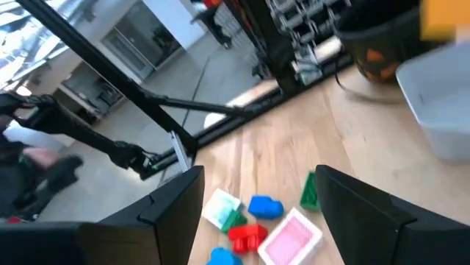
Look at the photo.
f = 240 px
If you stood in front of the camera facing into its lens, which hand would be on the side of the green block at (309, 199): left or right?
Answer: left
Where should a robot be, right or left of the green block at (309, 199), to push it away from the side edge of the picture it's nearest?
Answer: right
